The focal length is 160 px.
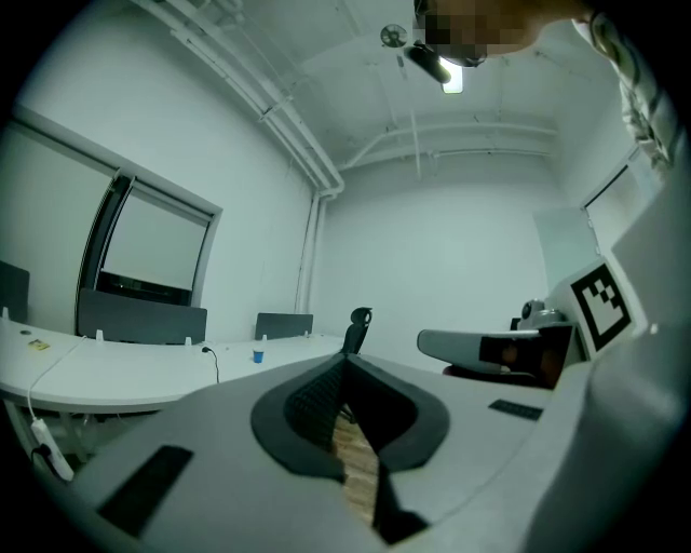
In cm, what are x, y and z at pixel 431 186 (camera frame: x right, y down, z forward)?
(121.8, -124.9, 196.0)

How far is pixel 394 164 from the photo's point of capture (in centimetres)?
226.3

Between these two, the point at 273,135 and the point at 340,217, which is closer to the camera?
the point at 273,135

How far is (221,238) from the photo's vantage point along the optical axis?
1.09 metres

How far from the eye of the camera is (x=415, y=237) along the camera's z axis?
6.267 ft

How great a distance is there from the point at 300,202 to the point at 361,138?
4.620 ft

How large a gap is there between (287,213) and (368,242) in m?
1.08

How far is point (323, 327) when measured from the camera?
6.917 feet

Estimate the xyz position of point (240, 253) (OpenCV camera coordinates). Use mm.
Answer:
(-884, -190, 1251)

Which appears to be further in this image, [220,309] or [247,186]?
[247,186]

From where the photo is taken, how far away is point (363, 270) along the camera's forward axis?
2076mm

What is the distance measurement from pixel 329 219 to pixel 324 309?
1.36 m

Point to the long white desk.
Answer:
[131, 374]

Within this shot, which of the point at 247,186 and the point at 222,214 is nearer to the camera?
the point at 222,214

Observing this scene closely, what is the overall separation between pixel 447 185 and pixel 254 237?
2.48 meters

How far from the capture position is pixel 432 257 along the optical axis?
177.8cm

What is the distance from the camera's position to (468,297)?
1.53 metres

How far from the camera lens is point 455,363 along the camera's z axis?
0.385ft
